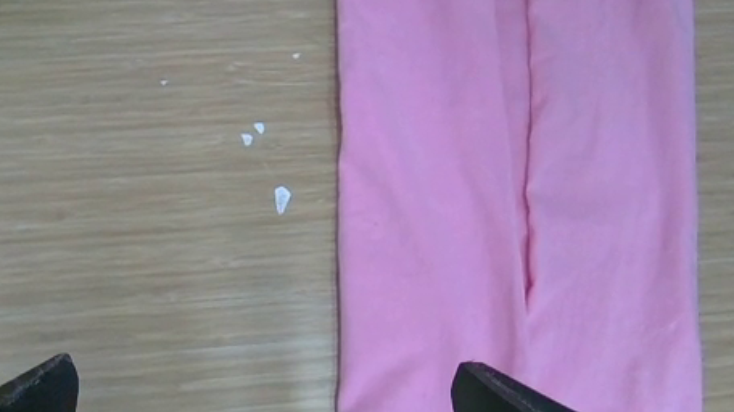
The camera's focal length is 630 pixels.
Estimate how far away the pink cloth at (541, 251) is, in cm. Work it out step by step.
Actual span ≈ 22.6 cm
Endpoints: (340, 251), (696, 251)
Apparent span = 696 - 340 = 356 px
Distance = focal length · actual span / apparent span = 630 · 22.6 / 356 = 40.0 cm
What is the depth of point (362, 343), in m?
0.37
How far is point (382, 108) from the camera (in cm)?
38.1
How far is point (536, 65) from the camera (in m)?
0.40
